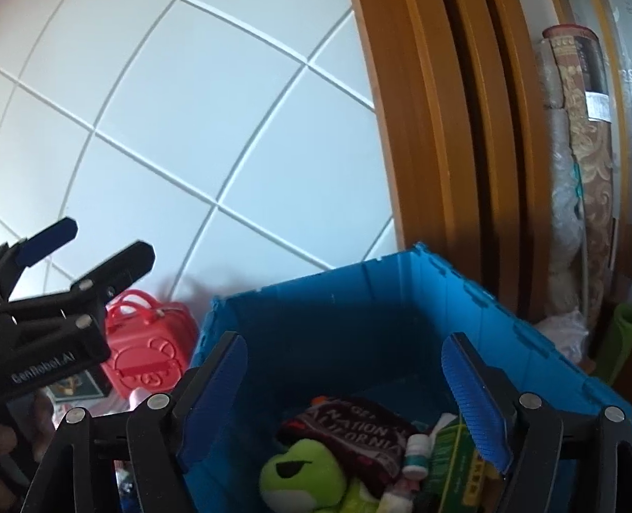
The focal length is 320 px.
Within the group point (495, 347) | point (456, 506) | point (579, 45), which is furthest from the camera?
point (579, 45)

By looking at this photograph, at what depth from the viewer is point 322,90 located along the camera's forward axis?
71.5cm

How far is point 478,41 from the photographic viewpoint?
570mm

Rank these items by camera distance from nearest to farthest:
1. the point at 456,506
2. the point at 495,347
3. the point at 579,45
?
the point at 456,506, the point at 495,347, the point at 579,45

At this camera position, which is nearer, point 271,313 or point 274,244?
point 271,313

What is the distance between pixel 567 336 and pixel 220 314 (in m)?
0.907

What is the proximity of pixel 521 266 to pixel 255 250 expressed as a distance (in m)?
0.778

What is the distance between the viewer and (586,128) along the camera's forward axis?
65.7 cm

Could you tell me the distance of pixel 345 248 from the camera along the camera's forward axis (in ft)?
2.803

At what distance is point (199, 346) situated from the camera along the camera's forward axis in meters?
0.411

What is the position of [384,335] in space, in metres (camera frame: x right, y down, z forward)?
(0.137, 0.160, 0.620)

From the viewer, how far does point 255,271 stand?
0.839 meters

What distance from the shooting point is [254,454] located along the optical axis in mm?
406

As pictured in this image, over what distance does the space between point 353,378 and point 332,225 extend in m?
0.393

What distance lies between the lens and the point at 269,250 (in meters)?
0.826

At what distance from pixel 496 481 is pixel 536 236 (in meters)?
0.739

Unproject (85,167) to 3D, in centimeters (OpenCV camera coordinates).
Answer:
(-63.8, -23.4, 67.6)

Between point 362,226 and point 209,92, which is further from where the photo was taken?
point 362,226

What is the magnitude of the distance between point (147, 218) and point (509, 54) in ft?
3.459

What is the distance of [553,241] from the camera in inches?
30.71

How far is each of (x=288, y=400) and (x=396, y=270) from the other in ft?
1.183

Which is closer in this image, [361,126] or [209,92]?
[209,92]

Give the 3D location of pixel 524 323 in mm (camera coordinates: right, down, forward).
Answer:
(226, 76, 288)
